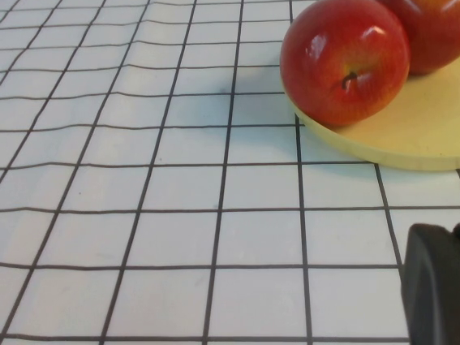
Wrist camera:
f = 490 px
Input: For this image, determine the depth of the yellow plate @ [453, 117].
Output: About 33.8 centimeters.
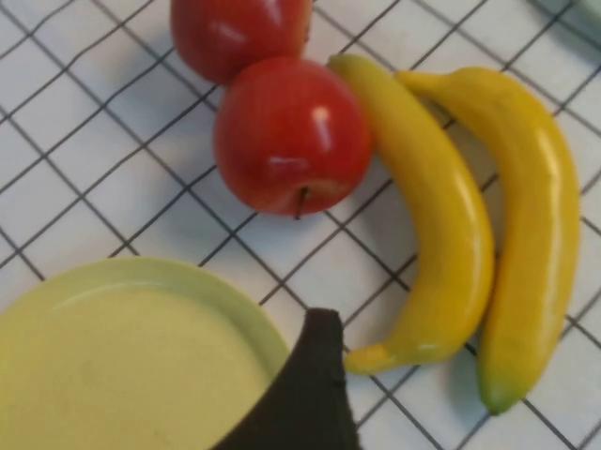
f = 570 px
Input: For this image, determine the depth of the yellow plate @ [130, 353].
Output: About 30.8 centimeters.
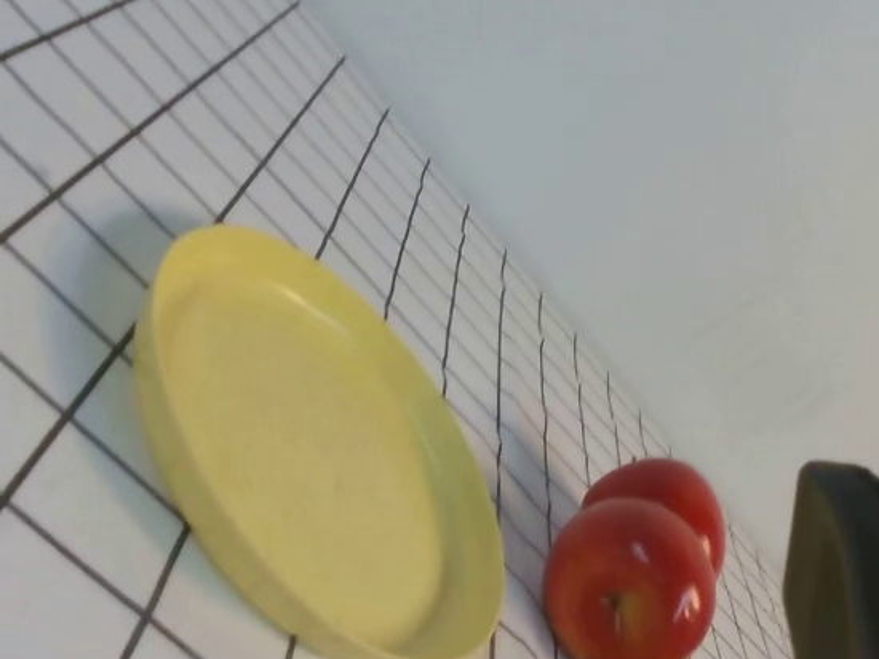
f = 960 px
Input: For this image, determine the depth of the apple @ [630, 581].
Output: About 43.1 centimeters.
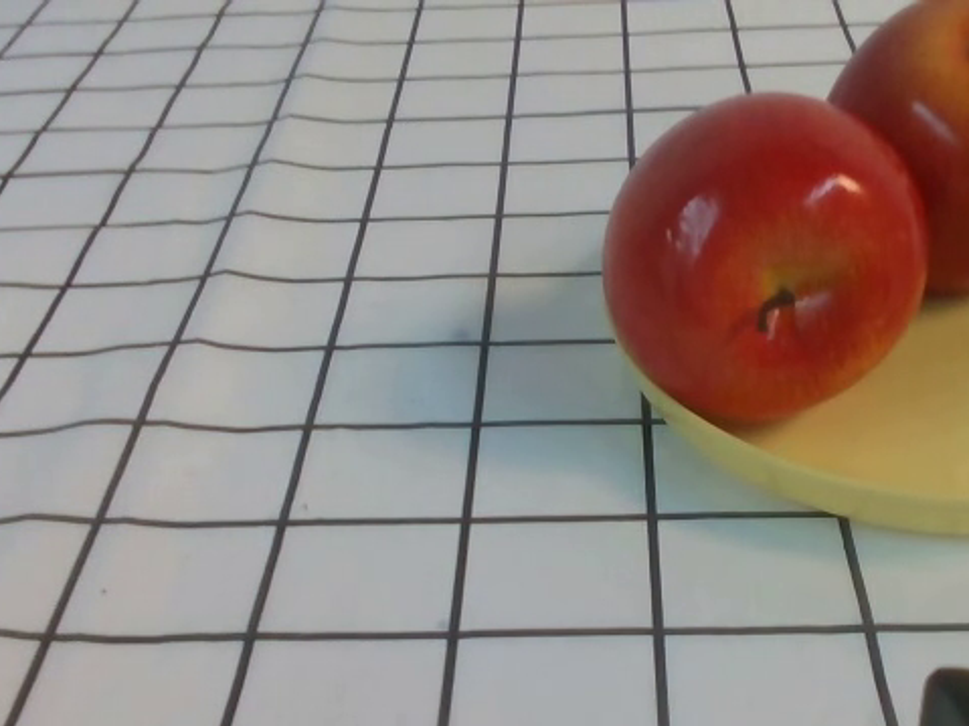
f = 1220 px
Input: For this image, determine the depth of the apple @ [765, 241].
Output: About 28.8 centimeters.
